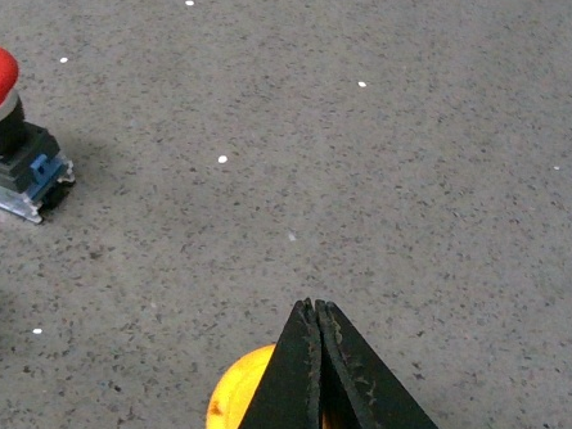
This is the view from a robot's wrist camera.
Question: How far is it from the point at column 124, row 231 over to the point at column 12, row 150?
[A] 4 centimeters [B] 6 centimeters [C] 3 centimeters
Answer: B

Question: i need the depth for the point at column 55, row 199
[A] 24 centimeters [B] 6 centimeters [C] 12 centimeters [D] 3 centimeters
Answer: A

Question: Range to the point at column 124, row 231?
[A] 94 centimeters [B] 24 centimeters [C] 47 centimeters [D] 12 centimeters
Answer: B

Question: Give me the range from the camera to the point at column 176, row 405.
[A] 38 centimeters [B] 10 centimeters [C] 20 centimeters [D] 5 centimeters
Answer: C

Question: How far back from the lens is the point at column 242, row 57?
[A] 67 centimeters [B] 7 centimeters [C] 32 centimeters [D] 15 centimeters
Answer: C

Question: The point at column 176, row 405 from the point at column 55, row 199, distance?
[A] 12 centimeters [B] 5 centimeters [C] 3 centimeters [D] 8 centimeters
Answer: A

